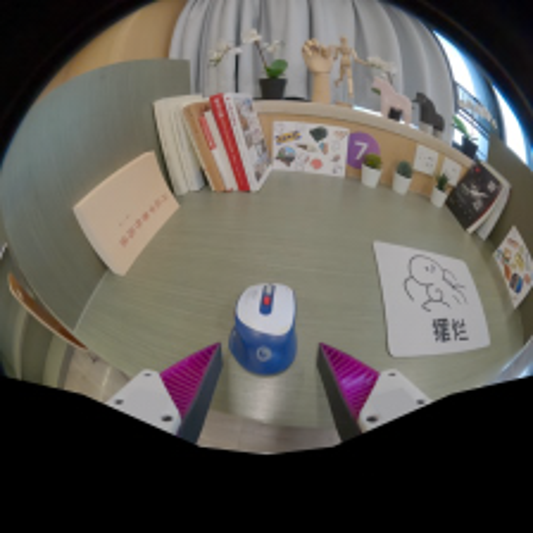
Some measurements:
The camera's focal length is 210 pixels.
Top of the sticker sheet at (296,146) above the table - 0.133 m
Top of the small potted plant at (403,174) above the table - 0.086 m
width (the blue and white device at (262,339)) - 0.062 m
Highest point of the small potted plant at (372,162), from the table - 0.085 m
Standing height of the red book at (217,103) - 0.226 m
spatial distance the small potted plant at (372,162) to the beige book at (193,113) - 0.461 m
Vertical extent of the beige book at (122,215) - 0.135 m
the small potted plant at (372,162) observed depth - 0.462 m
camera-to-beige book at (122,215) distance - 0.291 m
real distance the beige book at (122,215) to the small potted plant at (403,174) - 0.680 m
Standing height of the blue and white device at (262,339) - 0.042 m
